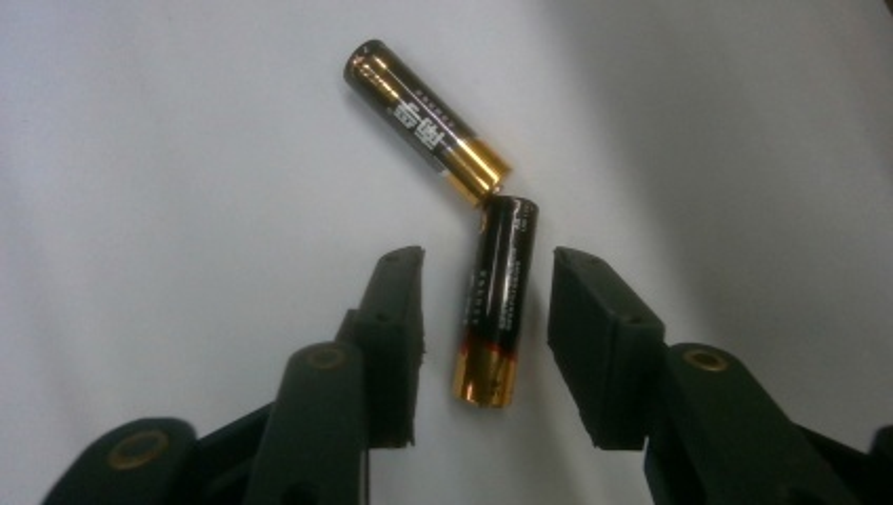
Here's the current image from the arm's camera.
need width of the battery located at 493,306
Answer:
13 mm.
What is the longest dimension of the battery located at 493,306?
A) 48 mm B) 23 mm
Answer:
A
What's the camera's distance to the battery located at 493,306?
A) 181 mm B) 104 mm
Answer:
B
